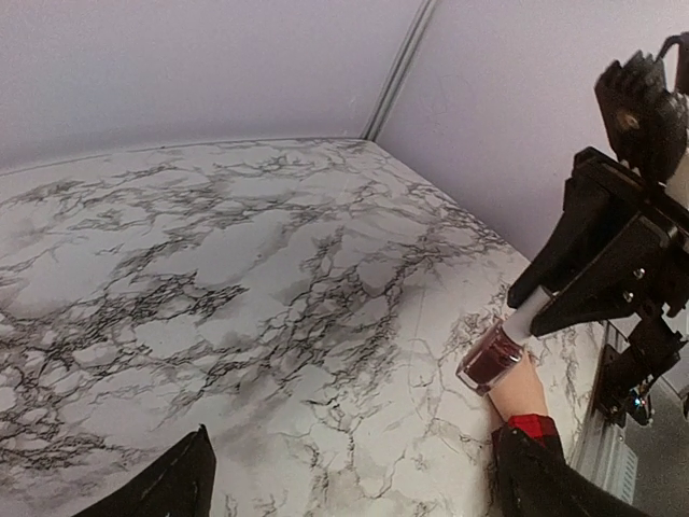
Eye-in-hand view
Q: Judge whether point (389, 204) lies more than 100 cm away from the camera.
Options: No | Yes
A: No
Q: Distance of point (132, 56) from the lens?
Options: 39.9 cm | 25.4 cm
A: 39.9 cm
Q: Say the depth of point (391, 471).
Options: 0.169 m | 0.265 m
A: 0.265 m
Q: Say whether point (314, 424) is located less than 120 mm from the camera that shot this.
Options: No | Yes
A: No
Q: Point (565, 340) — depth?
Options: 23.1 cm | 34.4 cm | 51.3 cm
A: 51.3 cm
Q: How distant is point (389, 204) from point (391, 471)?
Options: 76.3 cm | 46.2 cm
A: 46.2 cm
